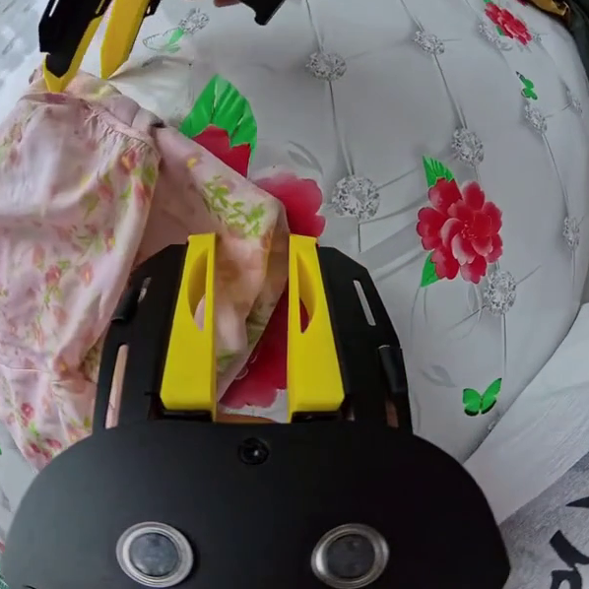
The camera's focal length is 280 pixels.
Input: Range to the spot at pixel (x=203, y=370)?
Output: ~0.071 m.
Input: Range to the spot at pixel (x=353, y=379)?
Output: ~0.075 m.
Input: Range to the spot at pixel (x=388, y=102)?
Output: ~0.169 m.
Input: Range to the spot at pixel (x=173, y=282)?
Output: ~0.090 m.
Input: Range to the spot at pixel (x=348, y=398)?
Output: ~0.071 m.
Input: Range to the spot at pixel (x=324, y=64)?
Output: ~0.166 m.
